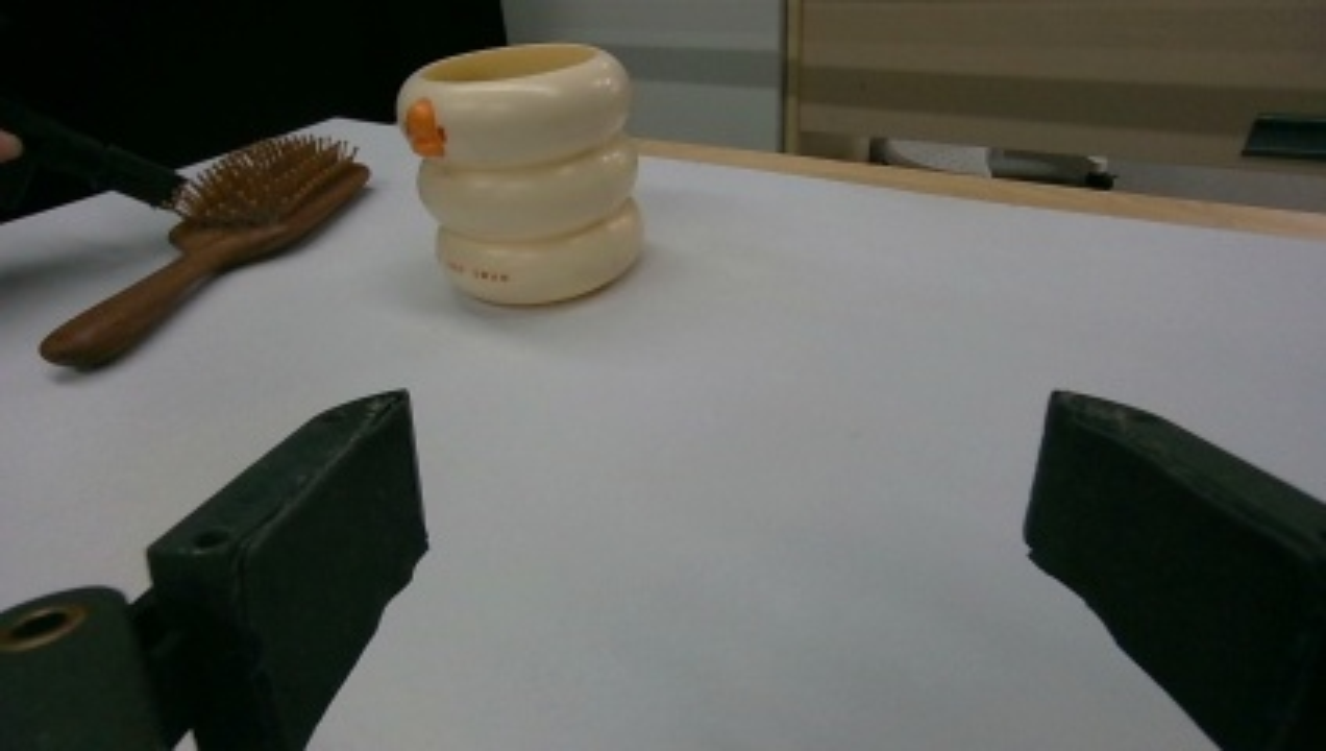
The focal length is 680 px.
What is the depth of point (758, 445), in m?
0.231
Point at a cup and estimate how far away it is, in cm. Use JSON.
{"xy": [514, 111], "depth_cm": 26.6}
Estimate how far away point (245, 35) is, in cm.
129.2
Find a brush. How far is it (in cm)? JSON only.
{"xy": [261, 198], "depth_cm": 39.8}
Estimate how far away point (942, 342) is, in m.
0.272
